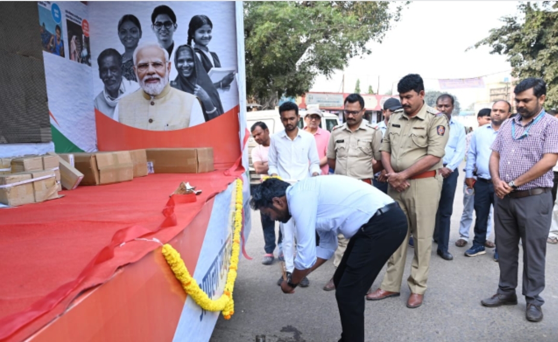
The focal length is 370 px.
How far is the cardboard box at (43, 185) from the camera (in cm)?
224.8
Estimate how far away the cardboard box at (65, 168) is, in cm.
261.9
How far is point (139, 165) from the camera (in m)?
3.15
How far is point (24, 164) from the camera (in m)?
2.28
